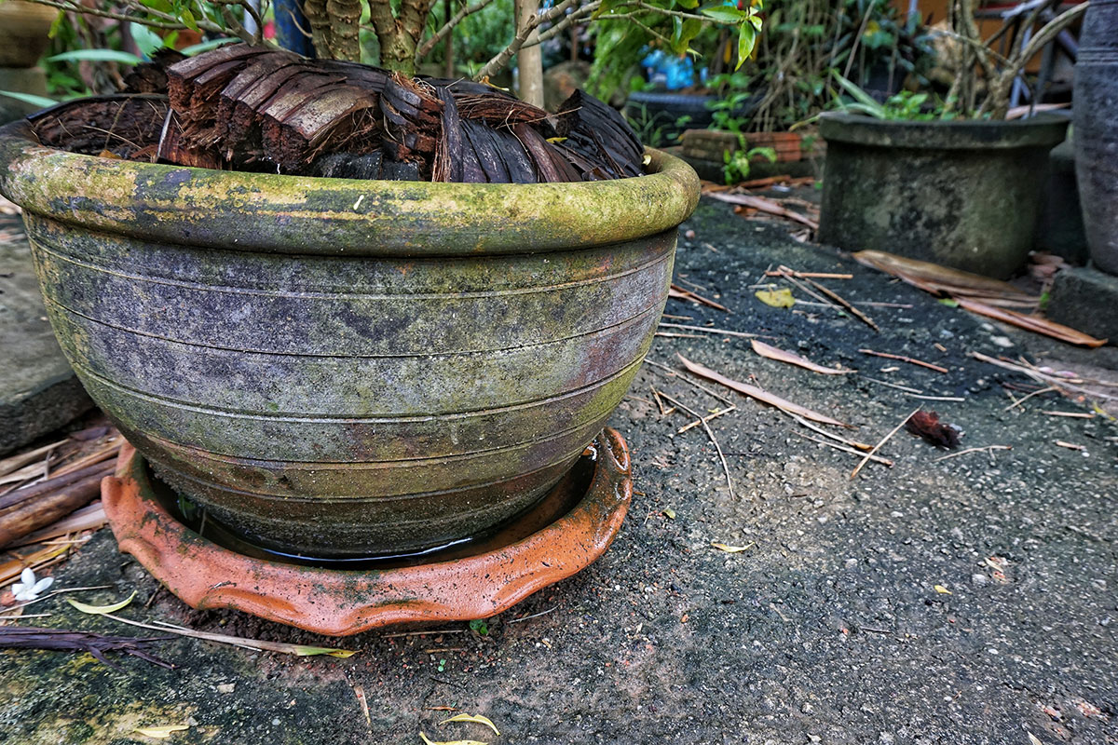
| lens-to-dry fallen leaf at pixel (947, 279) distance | 1.6 metres. |
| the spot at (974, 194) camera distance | 1.6 metres. |
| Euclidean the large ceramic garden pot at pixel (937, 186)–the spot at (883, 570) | 0.9 metres. |
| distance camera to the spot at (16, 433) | 1.0 metres. |
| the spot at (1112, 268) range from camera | 1.4 metres. |
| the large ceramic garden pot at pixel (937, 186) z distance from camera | 1.6 metres. |
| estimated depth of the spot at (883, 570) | 0.9 metres. |
